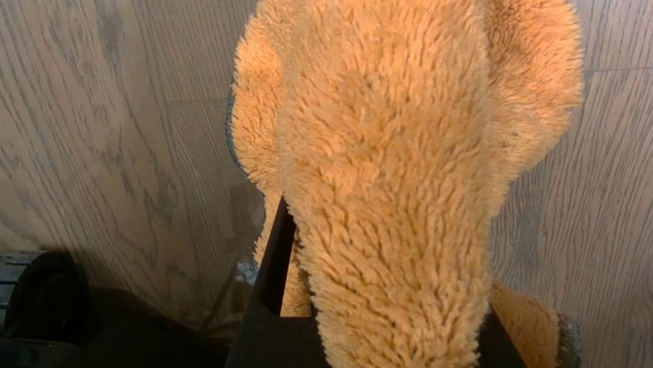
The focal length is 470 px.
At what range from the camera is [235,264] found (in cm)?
53.5

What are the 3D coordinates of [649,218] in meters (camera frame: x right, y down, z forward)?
(0.349, 0.038, 0.506)

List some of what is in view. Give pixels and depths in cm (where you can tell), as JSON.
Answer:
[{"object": "fluffy orange cloth", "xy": [399, 108]}, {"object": "floor", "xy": [31, 71], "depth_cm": 45.3}]

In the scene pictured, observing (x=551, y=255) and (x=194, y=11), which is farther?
(x=551, y=255)

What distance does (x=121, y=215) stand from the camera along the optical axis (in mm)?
515

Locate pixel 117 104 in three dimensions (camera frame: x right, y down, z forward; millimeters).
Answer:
(-211, -80, 464)

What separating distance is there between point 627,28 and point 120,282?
1.945 feet

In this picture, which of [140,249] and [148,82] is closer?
[148,82]

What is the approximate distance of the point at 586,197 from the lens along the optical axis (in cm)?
49.1

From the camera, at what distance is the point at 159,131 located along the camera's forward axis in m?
0.47

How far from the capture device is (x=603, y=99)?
0.45 meters

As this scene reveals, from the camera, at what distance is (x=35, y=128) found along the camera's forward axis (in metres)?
0.48

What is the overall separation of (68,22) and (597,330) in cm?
67.5

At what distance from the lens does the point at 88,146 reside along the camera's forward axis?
48.3 centimetres

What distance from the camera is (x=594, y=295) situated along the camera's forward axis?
0.55 meters

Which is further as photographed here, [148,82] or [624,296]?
[624,296]

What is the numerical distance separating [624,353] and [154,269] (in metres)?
0.59

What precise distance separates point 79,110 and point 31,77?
0.05 m
